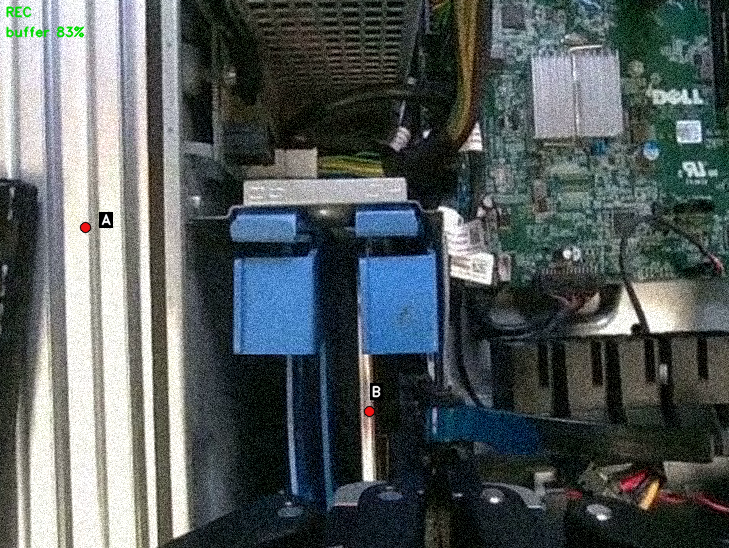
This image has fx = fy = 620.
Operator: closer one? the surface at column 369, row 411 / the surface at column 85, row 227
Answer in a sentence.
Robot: Of the surface at column 369, row 411 and the surface at column 85, row 227, the shallower in depth is the surface at column 369, row 411.
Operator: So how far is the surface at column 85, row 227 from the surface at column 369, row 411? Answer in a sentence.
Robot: The vector from the surface at column 85, row 227 to the surface at column 369, row 411 has a length of 0.225 m.
